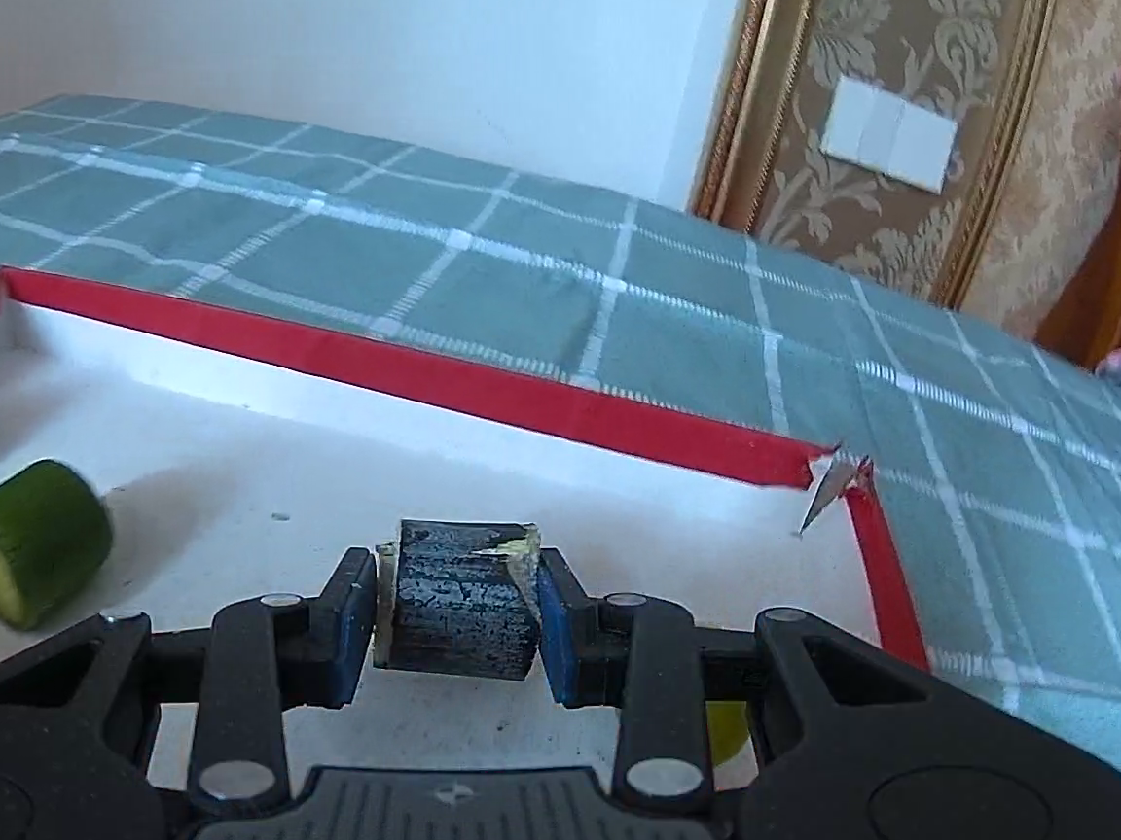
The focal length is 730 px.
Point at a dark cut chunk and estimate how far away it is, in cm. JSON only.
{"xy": [460, 601], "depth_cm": 12.5}
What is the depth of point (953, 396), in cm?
35.6
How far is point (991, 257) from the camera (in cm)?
78.1
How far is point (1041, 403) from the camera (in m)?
0.376
